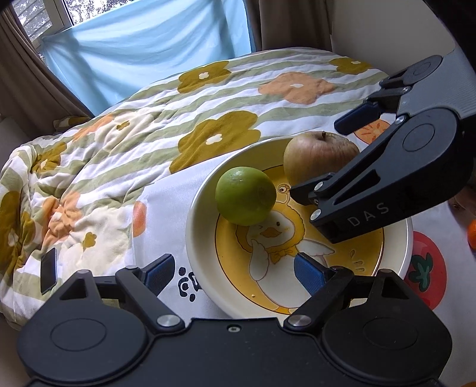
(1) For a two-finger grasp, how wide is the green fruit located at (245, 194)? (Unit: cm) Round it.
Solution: around 5 centimeters
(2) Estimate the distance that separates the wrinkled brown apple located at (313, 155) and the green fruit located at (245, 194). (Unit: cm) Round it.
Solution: around 6 centimeters
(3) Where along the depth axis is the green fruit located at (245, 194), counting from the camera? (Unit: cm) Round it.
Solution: around 18 centimeters
